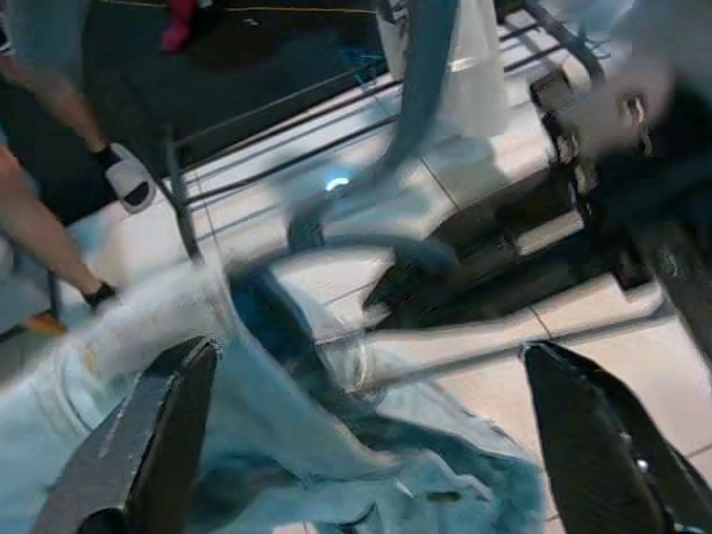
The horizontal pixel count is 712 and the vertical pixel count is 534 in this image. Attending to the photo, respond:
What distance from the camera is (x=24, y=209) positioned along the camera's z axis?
965 millimetres

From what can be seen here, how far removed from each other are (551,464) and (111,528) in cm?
7.5

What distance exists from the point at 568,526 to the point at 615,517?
0.016 m

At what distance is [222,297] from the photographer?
117 millimetres

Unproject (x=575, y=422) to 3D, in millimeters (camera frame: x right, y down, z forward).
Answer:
(36, 26, 91)

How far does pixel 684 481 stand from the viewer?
71 millimetres

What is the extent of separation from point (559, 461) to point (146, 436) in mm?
69

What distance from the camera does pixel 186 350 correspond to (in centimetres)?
9.8

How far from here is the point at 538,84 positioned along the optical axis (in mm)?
157

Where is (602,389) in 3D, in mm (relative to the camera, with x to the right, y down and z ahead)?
(39, 19, 87)

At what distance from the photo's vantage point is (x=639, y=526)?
71mm

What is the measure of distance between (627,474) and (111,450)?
71 mm

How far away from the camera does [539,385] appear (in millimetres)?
107

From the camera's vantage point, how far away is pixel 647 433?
0.078 meters

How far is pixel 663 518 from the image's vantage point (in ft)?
0.220

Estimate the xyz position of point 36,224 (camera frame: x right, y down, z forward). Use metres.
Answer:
(-0.583, -0.078, 0.976)

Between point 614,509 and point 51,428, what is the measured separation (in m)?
0.123
